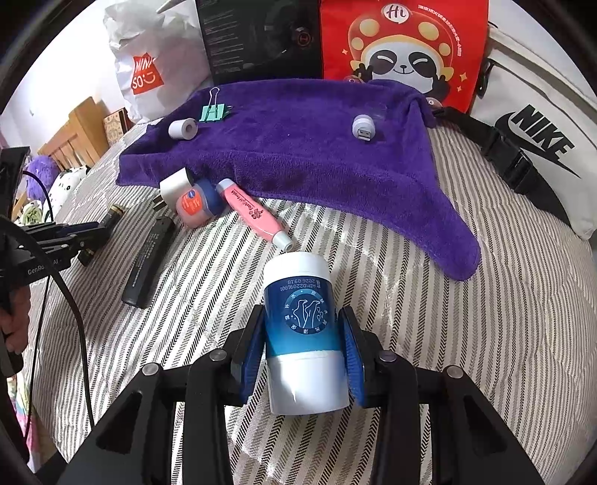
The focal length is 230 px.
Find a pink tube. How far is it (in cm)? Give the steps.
Position in the image: (252, 211)
Edge pixels: (247, 224), (263, 207)
Apparent size = √((263 - 247)² + (224 - 207)²) = 23 px
Physical size ≈ 1.7 cm
Depth = focal length · physical size / apparent size = 230 · 1.7 / 23 = 17.0 cm
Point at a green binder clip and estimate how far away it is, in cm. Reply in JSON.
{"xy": [214, 112], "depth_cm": 26.2}
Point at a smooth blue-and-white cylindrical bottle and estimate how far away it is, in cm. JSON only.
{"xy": [303, 344], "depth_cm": 8.9}
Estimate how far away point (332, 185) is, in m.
0.150
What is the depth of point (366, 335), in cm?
9.1
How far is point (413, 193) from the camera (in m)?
0.128
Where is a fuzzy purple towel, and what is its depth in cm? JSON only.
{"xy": [287, 142], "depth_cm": 21.6}
